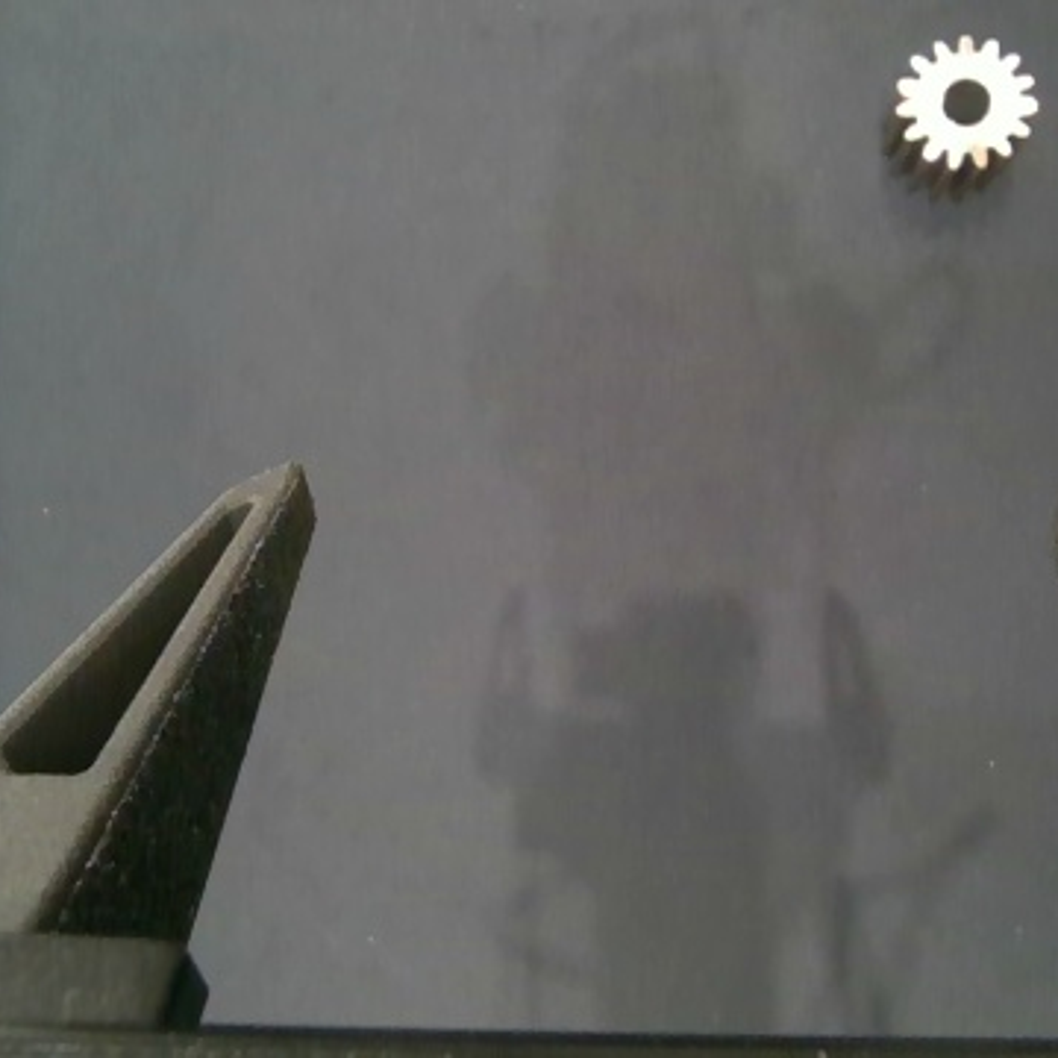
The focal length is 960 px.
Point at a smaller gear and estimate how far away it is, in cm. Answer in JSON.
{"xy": [959, 127], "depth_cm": 29.5}
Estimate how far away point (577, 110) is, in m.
0.330
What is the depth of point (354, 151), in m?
0.337
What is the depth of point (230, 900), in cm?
33.3
